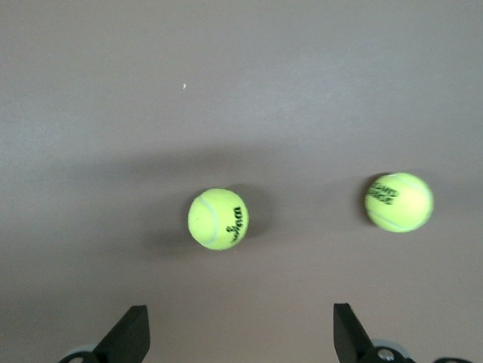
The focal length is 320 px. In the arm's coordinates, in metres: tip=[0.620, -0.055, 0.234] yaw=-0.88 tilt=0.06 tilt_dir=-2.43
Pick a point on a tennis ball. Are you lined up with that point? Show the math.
Tennis ball: at (217, 214)
Spot straight below the gripper: (251, 211)
Error right in the image ~ -0.033 m
Error up in the image ~ 0.010 m
Image right, in the arm's axes = (cos(yaw), sin(yaw)) = (cos(-0.88), sin(-0.88)) = (0.637, -0.771)
Image up, in the arm's axes = (-sin(yaw), cos(yaw)) = (0.771, 0.637)
Move = error right * image right + error up * image up = -0.033 * (0.637, -0.771) + 0.010 * (0.771, 0.637) = (-0.013, 0.032) m
Target = tip + move = (0.620, -0.055) + (-0.013, 0.032) = (0.607, -0.023) m
Distance to move = sqrt((-0.013)**2 + 0.032**2) = 0.035 m
Lined up (within 0.02 m)? 0.035 >= 0.02, so no
